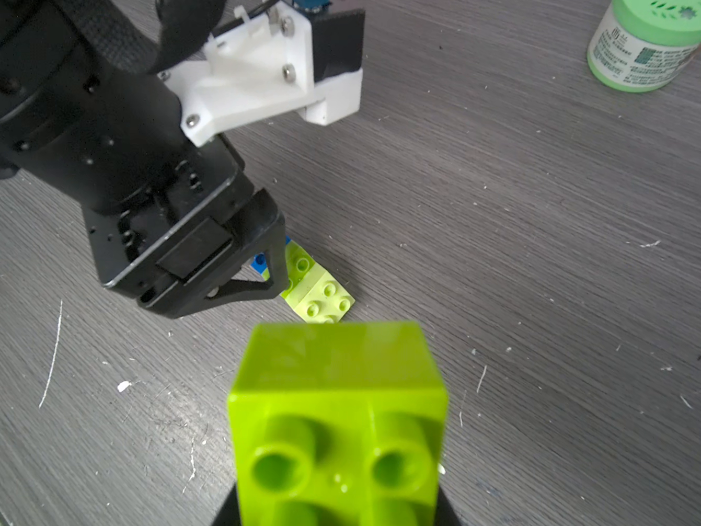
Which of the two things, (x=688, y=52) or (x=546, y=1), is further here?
(x=546, y=1)

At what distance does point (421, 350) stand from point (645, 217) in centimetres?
24.7

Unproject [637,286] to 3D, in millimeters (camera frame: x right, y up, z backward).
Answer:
(179, -14, -220)

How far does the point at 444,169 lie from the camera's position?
267mm

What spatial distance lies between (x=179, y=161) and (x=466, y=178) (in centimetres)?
19.9

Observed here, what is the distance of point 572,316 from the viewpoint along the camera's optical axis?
0.22 m

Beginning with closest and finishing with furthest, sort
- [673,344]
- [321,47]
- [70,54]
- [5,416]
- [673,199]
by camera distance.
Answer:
[70,54]
[321,47]
[673,344]
[673,199]
[5,416]

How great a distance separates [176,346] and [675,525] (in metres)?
0.32

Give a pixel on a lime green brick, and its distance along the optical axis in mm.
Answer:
[335, 432], 58 mm

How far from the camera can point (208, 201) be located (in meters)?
0.12

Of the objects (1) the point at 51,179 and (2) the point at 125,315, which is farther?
(2) the point at 125,315

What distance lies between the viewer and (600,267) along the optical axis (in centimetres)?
22.7

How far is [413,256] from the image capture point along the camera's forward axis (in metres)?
0.25

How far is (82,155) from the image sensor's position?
11.0cm

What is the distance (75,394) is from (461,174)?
33.6 centimetres

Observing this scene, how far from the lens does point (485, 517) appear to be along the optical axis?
0.662 ft

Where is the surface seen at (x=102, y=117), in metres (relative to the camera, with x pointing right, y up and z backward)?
(-0.077, 0.042, -0.109)

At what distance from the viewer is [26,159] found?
104 mm
